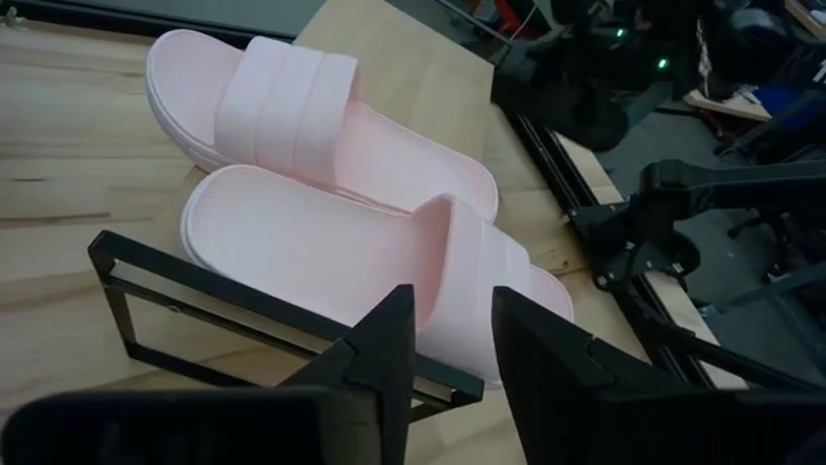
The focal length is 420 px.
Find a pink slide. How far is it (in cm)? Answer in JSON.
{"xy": [260, 107], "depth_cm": 24.1}
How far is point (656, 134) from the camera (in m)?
3.108
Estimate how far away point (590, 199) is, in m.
0.697
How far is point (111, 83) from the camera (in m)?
0.427
